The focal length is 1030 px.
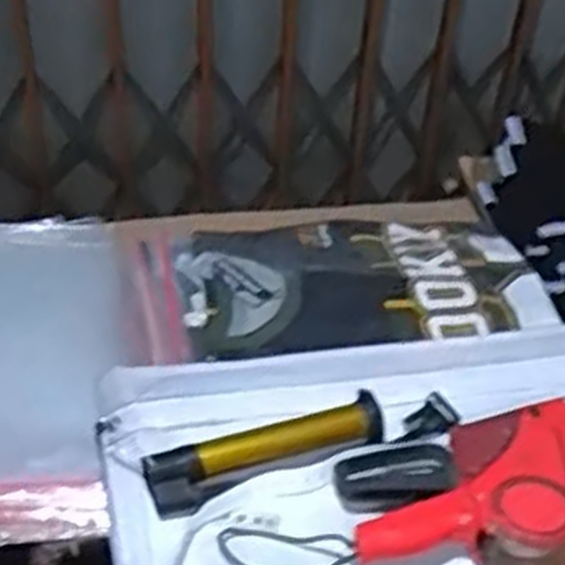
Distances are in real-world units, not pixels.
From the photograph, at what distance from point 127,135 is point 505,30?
2.462ft

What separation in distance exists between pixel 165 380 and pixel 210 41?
4.152 feet

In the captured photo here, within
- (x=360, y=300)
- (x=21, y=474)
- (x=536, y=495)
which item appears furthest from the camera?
(x=360, y=300)

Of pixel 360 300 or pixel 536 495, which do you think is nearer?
pixel 536 495

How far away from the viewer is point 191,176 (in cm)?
211.5

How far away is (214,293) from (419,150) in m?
1.251

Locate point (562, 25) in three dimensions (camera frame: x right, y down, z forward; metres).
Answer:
(0.538, -0.488, 2.074)

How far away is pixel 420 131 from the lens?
2142mm

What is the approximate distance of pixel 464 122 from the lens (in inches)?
84.34

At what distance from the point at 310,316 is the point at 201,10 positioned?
111.3 centimetres

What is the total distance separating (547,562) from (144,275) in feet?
1.625

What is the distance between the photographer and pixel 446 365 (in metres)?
0.862

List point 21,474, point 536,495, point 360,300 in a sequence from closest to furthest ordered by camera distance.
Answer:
point 536,495 → point 21,474 → point 360,300

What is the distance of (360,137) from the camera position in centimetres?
214.1

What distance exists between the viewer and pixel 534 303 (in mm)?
1051

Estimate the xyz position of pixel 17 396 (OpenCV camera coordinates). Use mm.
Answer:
(-241, 103, 928)

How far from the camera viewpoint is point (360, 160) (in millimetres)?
2160

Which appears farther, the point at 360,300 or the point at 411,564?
the point at 360,300

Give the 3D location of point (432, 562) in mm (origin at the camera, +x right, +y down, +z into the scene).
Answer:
(107, 200, 722)

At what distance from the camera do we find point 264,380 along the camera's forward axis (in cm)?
83.7

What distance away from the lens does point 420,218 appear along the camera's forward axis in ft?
3.911

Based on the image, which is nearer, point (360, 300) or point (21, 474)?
point (21, 474)

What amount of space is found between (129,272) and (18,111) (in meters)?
0.980
